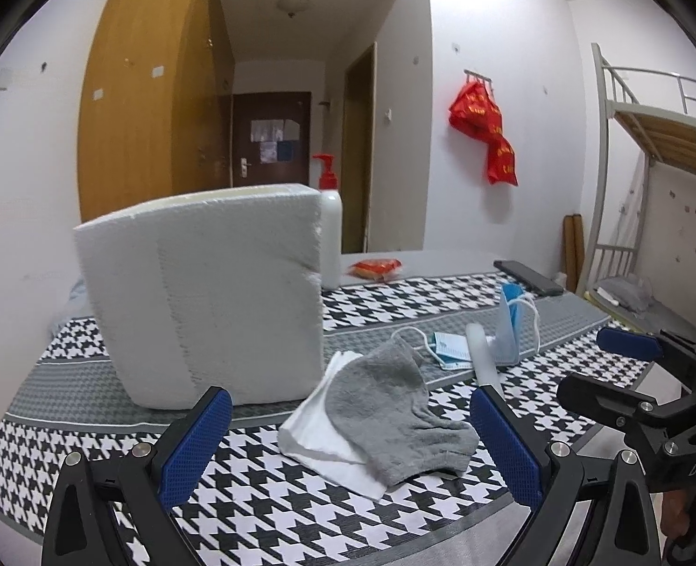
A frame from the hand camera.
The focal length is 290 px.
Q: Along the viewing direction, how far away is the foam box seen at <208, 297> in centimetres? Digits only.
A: 16.9
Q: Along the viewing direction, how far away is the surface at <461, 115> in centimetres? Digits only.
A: 117.8
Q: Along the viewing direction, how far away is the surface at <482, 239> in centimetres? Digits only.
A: 159.8
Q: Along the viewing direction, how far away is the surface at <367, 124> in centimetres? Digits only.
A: 222.0
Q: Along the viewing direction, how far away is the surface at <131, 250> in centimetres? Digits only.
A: 14.2
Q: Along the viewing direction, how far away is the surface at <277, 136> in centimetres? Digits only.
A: 336.5
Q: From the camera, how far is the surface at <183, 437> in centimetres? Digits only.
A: 6.9
